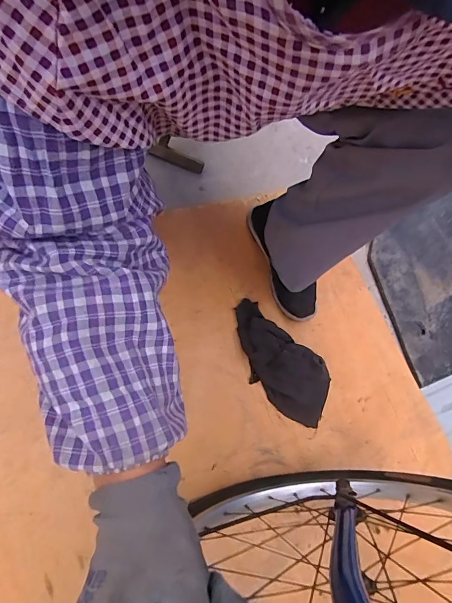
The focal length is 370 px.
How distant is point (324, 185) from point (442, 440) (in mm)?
611

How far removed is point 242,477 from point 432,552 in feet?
0.94

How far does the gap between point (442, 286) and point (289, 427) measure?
1.885 ft

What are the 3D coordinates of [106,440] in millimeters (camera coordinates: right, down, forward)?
(-79, 92, 245)

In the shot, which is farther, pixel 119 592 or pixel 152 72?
pixel 119 592

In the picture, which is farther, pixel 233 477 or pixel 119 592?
pixel 233 477

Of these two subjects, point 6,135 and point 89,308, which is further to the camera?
point 89,308

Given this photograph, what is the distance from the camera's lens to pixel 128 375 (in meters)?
0.26

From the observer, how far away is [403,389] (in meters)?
0.79

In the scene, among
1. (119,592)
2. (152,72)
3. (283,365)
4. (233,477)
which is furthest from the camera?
(283,365)

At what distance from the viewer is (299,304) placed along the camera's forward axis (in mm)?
741

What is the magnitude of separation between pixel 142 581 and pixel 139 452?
0.07 meters

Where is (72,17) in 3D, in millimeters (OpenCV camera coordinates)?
(-63, -117, 152)

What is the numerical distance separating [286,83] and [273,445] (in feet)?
1.95

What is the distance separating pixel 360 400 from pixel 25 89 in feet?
2.43

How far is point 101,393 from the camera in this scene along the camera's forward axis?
245mm

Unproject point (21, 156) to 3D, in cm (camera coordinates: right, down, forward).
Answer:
(-11.7, -8.3, 21.2)

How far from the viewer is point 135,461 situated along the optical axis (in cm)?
24.5

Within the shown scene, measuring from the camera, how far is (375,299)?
0.86 m

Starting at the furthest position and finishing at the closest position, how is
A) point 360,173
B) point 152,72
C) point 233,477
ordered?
point 233,477 → point 360,173 → point 152,72

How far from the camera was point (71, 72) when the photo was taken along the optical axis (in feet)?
0.55

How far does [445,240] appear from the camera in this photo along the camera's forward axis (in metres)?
1.01

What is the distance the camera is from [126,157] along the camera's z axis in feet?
0.81
